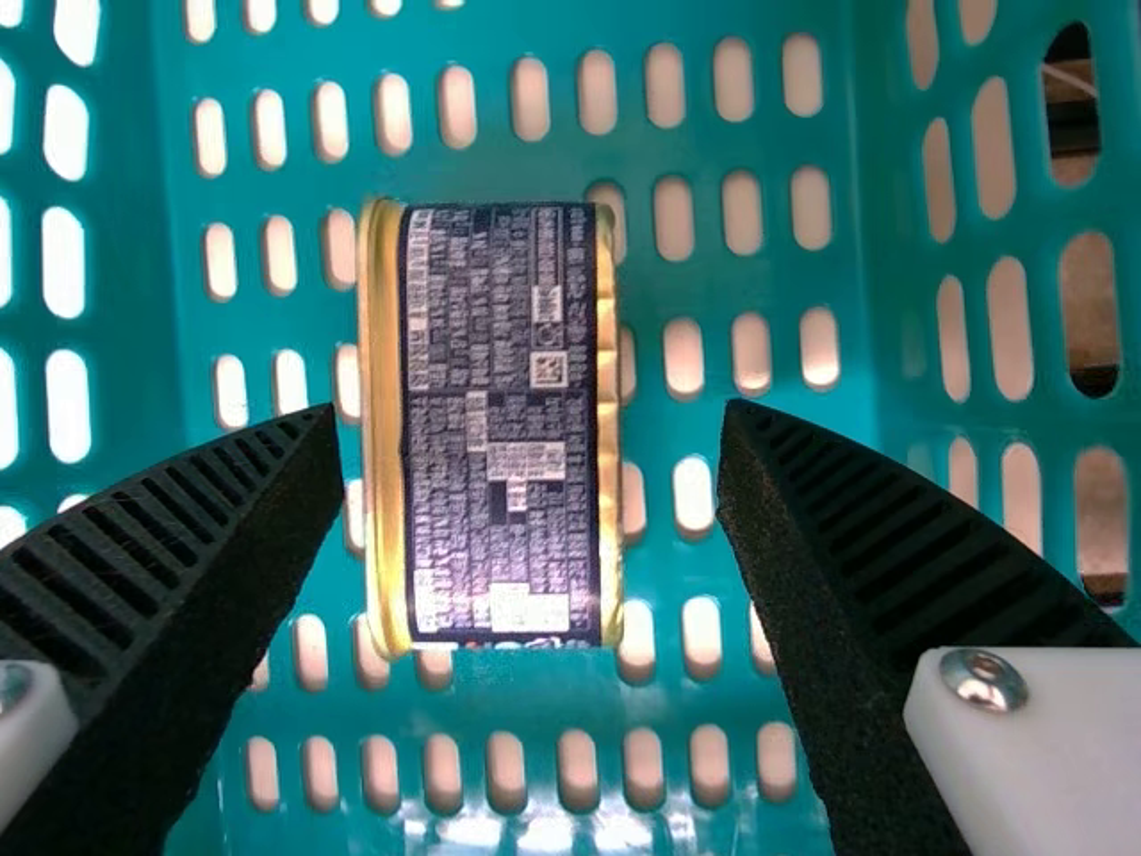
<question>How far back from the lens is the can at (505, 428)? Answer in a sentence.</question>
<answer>The can at (505, 428) has a depth from the camera of 13.7 centimetres.</answer>
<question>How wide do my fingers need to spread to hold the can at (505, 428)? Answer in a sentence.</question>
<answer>To grasp the can at (505, 428), the gripper must open about 5.0 centimetres.</answer>
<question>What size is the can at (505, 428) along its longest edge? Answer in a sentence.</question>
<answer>End to end, the can at (505, 428) spans about 8.8 centimetres.</answer>
